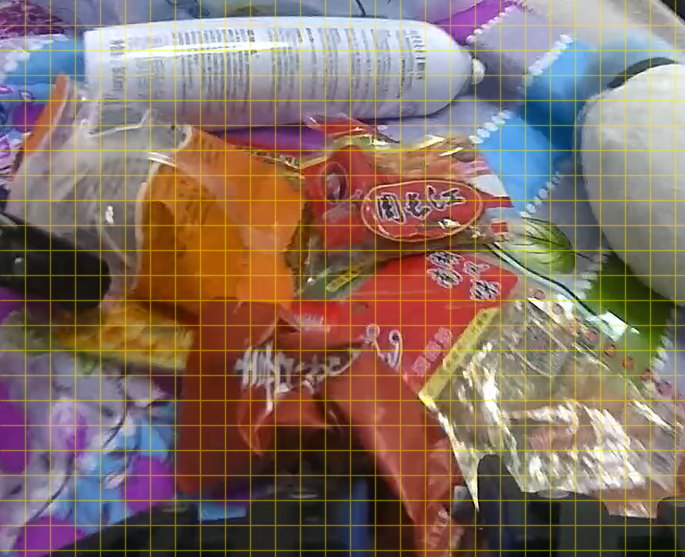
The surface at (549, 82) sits 328 millimetres from the camera.
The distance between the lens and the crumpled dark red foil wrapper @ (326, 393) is 126 millimetres.
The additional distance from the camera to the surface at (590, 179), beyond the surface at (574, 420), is 73 millimetres.
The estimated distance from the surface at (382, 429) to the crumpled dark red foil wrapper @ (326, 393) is 15 millimetres.
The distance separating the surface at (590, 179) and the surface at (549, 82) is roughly 96 millimetres.
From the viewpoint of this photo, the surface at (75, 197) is 186 millimetres away.
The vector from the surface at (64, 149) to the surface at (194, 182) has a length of 53 millimetres.
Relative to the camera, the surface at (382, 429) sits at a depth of 121 millimetres.
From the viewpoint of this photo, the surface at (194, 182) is 193 millimetres away.
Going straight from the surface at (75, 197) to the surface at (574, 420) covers 191 millimetres.
